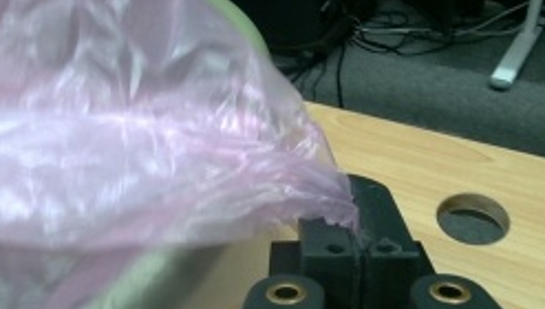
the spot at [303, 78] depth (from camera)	66.7 in
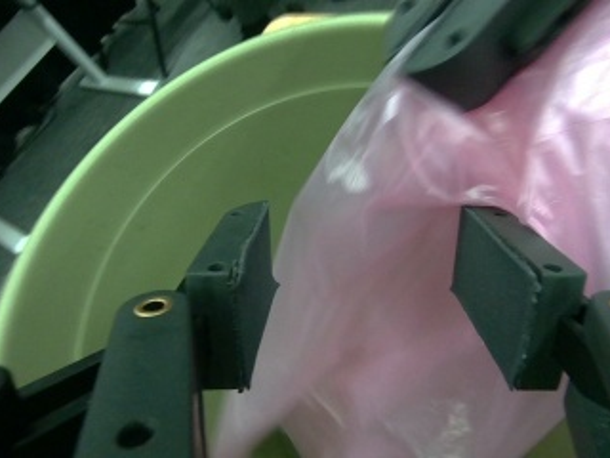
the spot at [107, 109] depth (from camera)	69.6 in
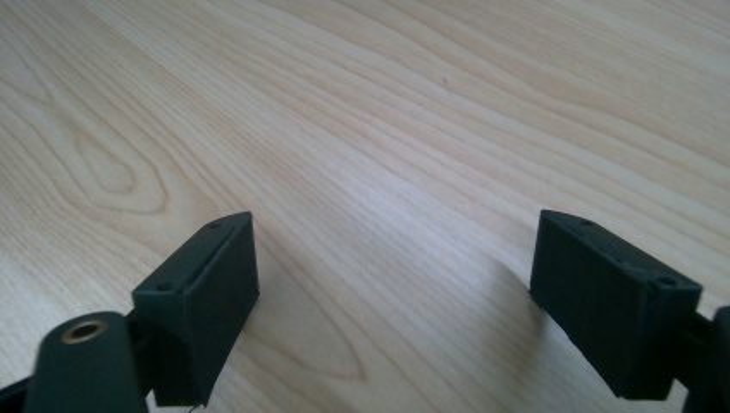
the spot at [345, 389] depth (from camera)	3.6 in
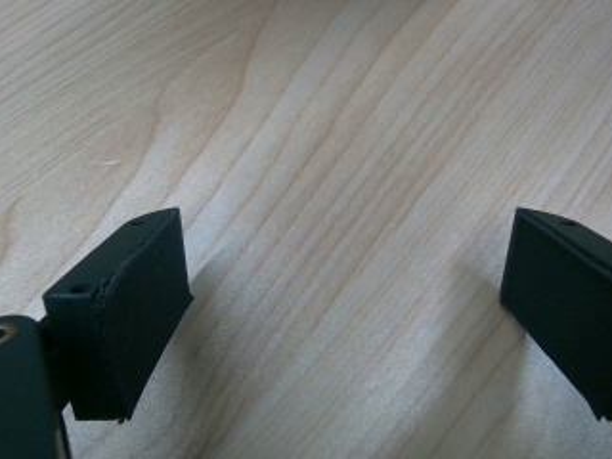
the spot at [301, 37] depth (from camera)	5.6 in
